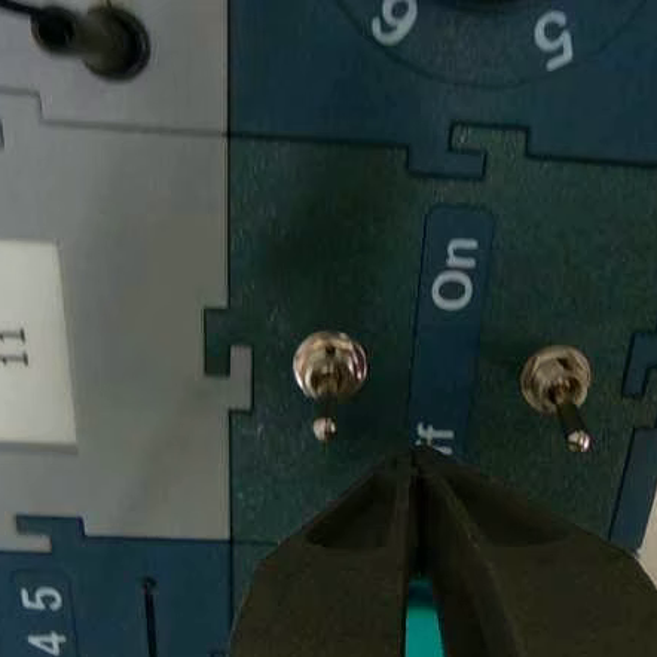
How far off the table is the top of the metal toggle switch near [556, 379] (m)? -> 0.111 meters
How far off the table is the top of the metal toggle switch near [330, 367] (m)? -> 0.092 meters
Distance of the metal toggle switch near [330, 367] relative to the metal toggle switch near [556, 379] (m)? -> 0.053 meters
